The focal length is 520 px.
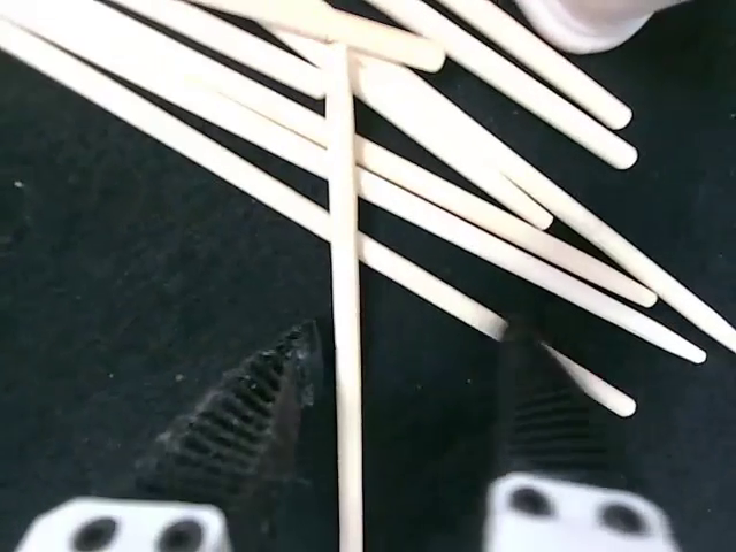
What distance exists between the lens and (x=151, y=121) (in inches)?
4.21

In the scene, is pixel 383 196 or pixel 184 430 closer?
pixel 184 430

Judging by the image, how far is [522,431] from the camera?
0.09 metres

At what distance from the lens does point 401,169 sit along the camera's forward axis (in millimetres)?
119

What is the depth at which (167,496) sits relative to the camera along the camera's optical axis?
0.257 feet

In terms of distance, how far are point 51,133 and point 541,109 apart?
10.6 centimetres

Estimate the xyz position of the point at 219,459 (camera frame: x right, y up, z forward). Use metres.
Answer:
(-0.024, -0.032, 0.088)

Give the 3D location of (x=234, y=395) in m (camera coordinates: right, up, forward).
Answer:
(-0.025, -0.025, 0.102)

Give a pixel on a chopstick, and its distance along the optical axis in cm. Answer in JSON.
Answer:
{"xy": [342, 265], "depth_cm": 11.6}

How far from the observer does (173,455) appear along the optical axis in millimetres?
87

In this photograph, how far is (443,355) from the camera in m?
0.13

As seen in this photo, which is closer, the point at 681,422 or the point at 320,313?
the point at 320,313

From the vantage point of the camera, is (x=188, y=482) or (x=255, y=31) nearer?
(x=188, y=482)

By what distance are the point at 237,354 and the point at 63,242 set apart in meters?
0.04

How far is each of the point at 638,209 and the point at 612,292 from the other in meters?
0.02

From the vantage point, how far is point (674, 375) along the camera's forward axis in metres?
0.15

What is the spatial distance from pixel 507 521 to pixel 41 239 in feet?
0.33

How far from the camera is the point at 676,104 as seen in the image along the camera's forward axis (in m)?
0.13
